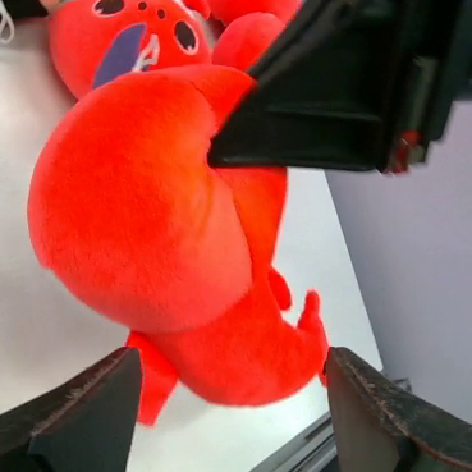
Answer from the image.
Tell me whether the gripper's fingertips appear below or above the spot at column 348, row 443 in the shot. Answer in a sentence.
In the shot, the gripper's fingertips are above the spot at column 348, row 443.
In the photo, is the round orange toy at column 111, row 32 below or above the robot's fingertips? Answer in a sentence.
The round orange toy at column 111, row 32 appears above the robot's fingertips in the photo.
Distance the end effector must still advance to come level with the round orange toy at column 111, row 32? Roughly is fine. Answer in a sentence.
The approach depth from the fingertips to the round orange toy at column 111, row 32 is about 27 cm.
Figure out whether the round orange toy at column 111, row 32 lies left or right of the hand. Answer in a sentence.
To center on the round orange toy at column 111, row 32, the arm must translate left.
